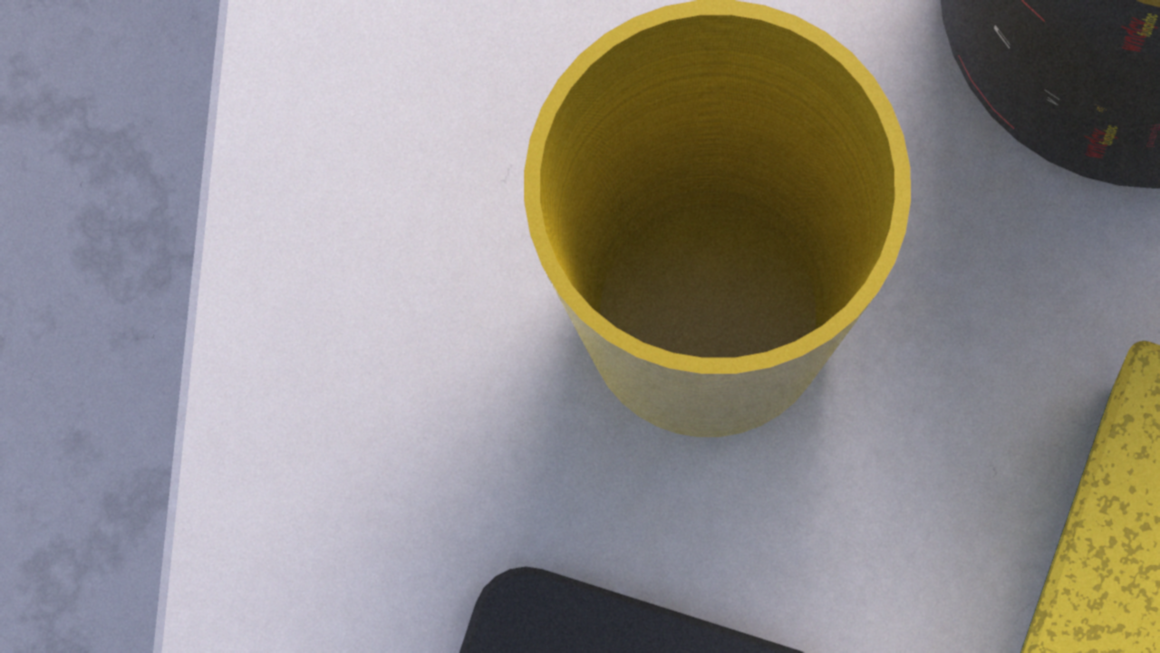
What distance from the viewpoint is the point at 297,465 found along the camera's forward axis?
3.351ft

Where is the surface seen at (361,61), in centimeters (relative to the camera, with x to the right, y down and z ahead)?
(-4.6, -5.6, 104.1)

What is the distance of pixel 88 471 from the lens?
179.5 cm

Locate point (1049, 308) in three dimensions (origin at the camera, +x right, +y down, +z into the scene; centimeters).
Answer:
(9.8, -0.4, 102.8)

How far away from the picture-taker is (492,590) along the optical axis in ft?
3.303

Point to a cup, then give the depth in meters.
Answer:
(715, 208), 1.029 meters

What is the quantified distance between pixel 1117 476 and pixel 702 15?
5.17 inches

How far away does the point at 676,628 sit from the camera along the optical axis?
100.5cm

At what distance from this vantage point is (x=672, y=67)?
95.4cm

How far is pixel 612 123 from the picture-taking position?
0.964 m

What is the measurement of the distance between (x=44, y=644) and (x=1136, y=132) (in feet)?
2.828

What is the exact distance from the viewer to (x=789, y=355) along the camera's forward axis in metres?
0.917

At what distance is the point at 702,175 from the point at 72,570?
812mm

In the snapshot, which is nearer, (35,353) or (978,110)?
(978,110)

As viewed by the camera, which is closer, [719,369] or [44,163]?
[719,369]

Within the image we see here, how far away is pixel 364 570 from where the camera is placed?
1.016 metres

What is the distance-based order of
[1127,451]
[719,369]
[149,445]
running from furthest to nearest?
1. [149,445]
2. [1127,451]
3. [719,369]

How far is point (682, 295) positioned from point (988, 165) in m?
0.070
